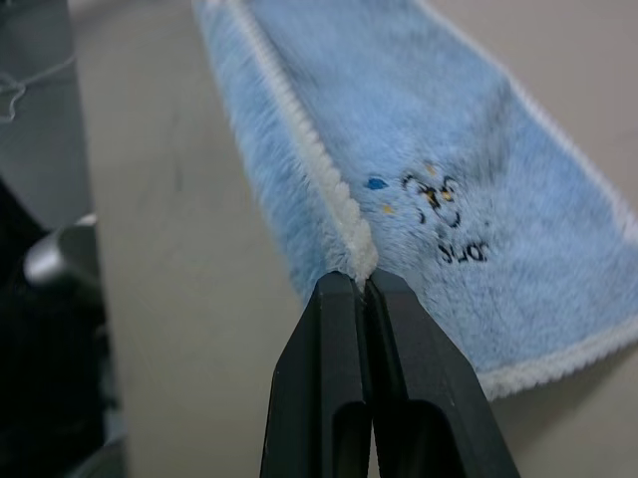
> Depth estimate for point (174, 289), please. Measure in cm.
20.9 centimeters
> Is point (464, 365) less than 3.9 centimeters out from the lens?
No
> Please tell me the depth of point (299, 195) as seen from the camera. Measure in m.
0.109 meters
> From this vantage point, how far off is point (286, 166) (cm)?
11.5 centimeters
